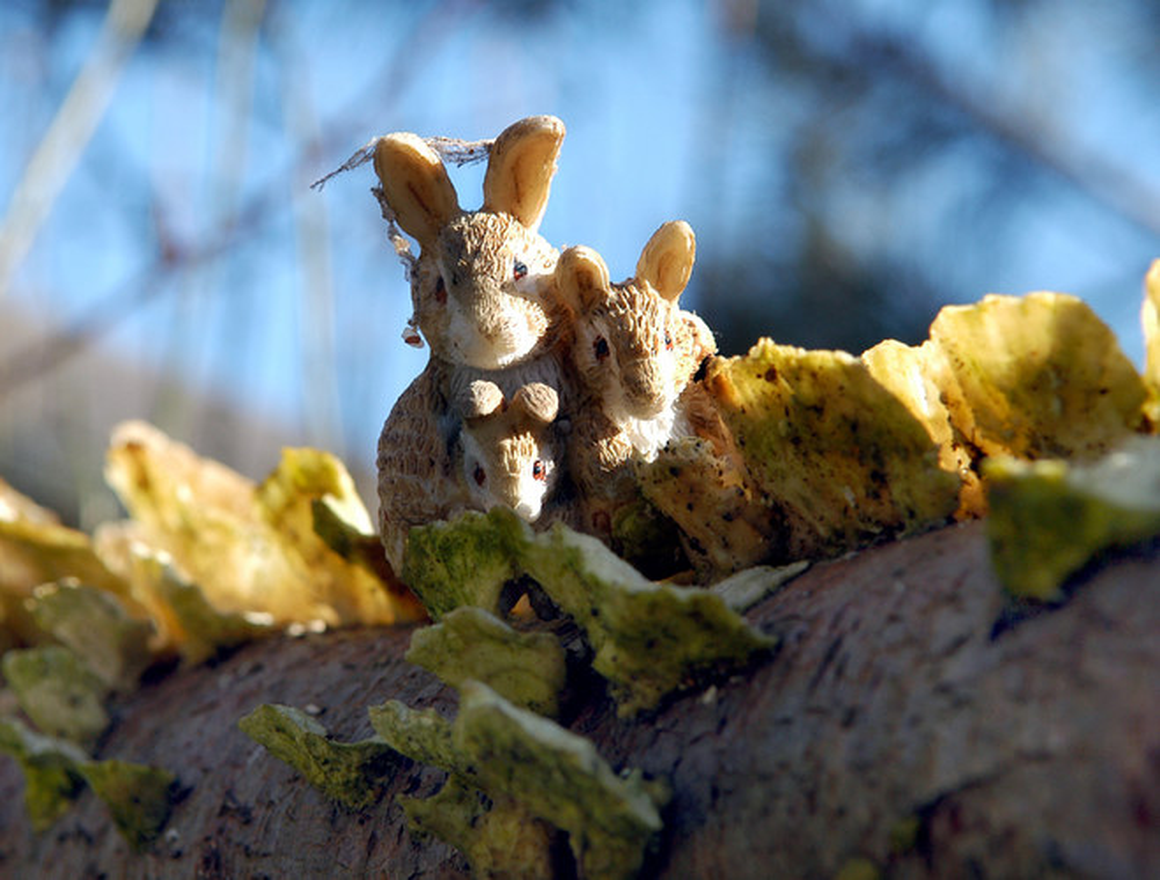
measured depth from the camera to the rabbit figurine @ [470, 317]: 0.206 meters.
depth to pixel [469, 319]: 0.207 meters.
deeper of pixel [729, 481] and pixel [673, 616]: Pixel [729, 481].
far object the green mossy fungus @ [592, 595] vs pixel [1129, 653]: The green mossy fungus @ [592, 595].
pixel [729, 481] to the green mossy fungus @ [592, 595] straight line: 0.032 meters.
